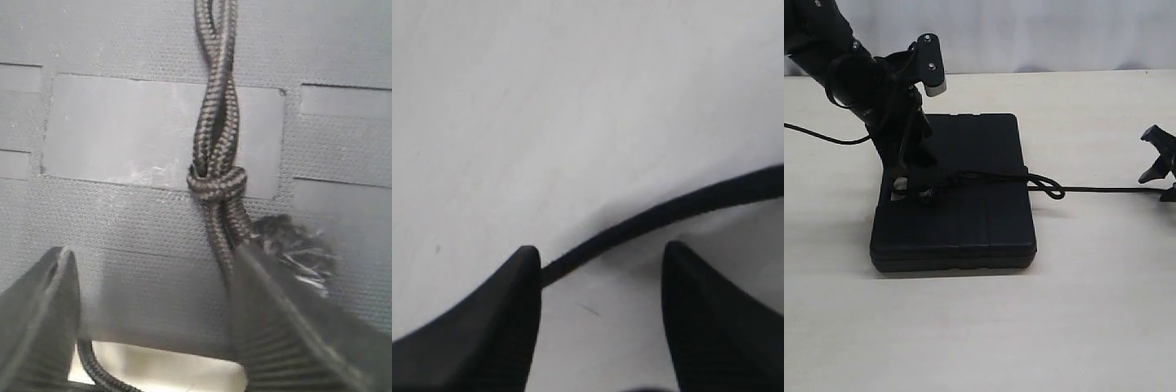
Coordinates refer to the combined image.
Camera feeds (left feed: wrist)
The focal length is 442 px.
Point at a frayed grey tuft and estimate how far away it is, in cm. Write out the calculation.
Location: (296, 252)
Edges: (260, 218), (332, 274)
Size in the image = sqrt((332 - 260)^2 + (274 - 218)^2) = 91 px
Physical size ≈ 3.2 cm
Distance from the camera = focal length * physical size / size in the image = 442 * 3.2 / 91 = 15.5 cm
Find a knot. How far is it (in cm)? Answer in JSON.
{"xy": [218, 181], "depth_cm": 16.6}
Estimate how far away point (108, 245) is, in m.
0.175
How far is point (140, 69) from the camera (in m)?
0.182
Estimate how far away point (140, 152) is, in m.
0.178
